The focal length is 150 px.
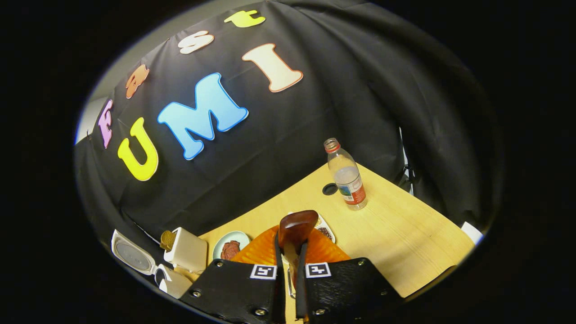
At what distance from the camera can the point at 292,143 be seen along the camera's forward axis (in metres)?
0.60

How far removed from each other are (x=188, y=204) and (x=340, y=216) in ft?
2.28

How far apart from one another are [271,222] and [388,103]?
70.6cm

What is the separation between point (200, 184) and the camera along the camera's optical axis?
57.0cm

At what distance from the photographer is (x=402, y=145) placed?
0.56 metres

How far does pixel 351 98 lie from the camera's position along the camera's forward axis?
533mm

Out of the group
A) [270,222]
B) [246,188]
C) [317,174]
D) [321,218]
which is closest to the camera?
[321,218]

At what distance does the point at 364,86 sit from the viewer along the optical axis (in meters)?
0.50

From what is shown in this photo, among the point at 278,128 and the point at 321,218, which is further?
the point at 278,128

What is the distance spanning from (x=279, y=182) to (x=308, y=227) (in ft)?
1.83

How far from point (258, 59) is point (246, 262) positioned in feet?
2.36

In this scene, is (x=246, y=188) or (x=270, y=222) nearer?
(x=270, y=222)

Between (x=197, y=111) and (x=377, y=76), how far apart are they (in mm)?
770

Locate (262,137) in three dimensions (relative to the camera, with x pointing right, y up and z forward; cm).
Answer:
(-10.8, 12.7, 57.1)

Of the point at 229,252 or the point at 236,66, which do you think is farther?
the point at 236,66

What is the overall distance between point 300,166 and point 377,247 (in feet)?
1.59

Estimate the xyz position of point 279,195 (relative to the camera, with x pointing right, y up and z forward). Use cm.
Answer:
(-3.7, -13.8, 54.7)

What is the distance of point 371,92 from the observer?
0.50m

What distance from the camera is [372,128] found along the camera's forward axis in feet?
1.85

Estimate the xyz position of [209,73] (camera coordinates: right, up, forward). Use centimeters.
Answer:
(-34.7, 45.2, 44.0)

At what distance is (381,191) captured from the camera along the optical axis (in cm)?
31.6

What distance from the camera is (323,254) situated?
0.08m

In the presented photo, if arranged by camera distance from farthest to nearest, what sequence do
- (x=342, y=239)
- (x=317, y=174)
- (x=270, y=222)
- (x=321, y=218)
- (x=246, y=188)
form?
(x=246, y=188) > (x=317, y=174) > (x=270, y=222) > (x=321, y=218) > (x=342, y=239)
